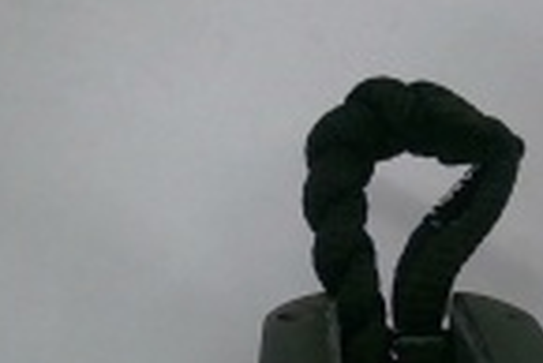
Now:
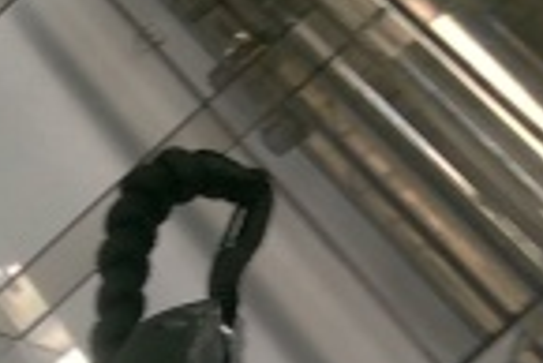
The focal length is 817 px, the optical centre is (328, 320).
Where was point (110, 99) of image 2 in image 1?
out of view
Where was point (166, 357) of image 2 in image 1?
on the gripper
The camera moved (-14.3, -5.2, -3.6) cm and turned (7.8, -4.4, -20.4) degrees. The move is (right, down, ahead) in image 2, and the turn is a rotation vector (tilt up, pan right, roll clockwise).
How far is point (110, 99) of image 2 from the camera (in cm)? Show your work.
Same point in image 1: out of view, so can't triangulate
Estimated depth ~ 27.0 cm
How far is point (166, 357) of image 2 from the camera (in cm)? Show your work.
Same point in image 1: it moves with the camera, so can't triangulate
Estimated depth ~ 8.8 cm
